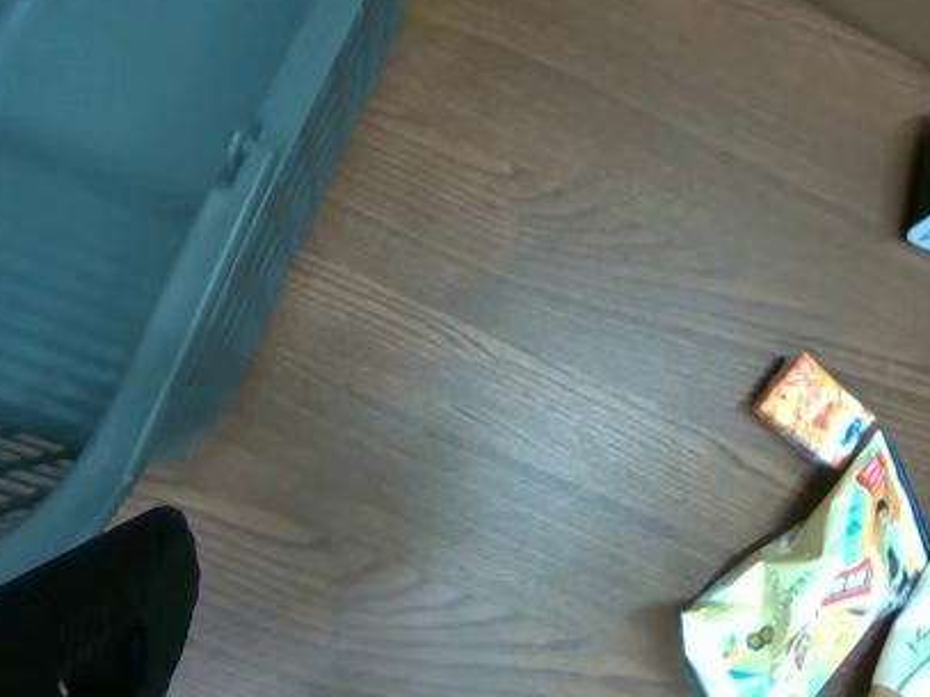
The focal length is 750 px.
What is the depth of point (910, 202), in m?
0.617
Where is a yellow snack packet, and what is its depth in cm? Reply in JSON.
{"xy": [784, 615], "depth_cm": 47.6}
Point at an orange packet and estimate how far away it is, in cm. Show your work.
Position in the image: (810, 407)
Endpoints: (777, 379), (853, 451)
Apparent size = √((853 - 777)² + (451 - 379)²) = 105 px
Actual size ≈ 7.5 cm
Distance from the camera = focal length · actual size / apparent size = 750 · 7.5 / 105 = 53.6 cm
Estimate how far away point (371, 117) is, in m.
0.533
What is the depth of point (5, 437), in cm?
39.5
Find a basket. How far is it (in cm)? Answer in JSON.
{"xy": [115, 33], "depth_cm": 48.2}
